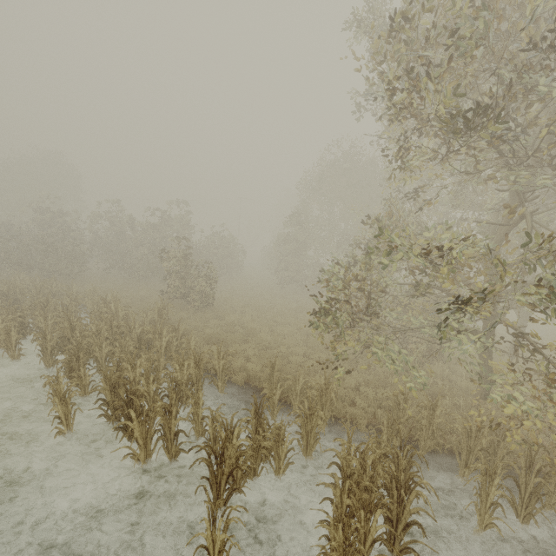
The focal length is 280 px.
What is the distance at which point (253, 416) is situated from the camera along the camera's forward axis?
6246mm

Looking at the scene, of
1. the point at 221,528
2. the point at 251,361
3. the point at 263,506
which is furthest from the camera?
the point at 251,361

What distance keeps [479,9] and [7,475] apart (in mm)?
11880

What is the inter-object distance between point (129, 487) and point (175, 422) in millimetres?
1577

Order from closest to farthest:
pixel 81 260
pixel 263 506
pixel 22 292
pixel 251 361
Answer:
pixel 263 506 < pixel 251 361 < pixel 22 292 < pixel 81 260

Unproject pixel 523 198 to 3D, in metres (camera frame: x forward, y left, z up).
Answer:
(6.16, -5.43, 1.76)

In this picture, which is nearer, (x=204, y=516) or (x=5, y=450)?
(x=204, y=516)

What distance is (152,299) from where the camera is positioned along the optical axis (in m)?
18.4

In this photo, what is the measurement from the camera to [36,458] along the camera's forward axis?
6.59 meters

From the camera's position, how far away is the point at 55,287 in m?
16.5

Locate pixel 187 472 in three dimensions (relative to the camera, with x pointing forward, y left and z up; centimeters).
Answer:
(636, 208, -444)

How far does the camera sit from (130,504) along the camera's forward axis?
5570mm

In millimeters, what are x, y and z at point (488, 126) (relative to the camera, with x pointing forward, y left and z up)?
(4117, -3120, 2245)

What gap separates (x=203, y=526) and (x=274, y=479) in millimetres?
1709

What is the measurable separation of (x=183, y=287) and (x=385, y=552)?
15.9 m

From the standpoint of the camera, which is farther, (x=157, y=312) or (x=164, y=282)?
(x=164, y=282)

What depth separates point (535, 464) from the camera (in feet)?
22.8

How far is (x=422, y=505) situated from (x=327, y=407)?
2.69 metres

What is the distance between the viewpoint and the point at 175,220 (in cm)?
2633

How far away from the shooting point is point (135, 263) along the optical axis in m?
23.6

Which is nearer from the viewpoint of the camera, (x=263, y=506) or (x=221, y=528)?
(x=221, y=528)

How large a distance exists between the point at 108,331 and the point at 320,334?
26.3ft

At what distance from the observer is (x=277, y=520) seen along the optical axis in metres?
5.38
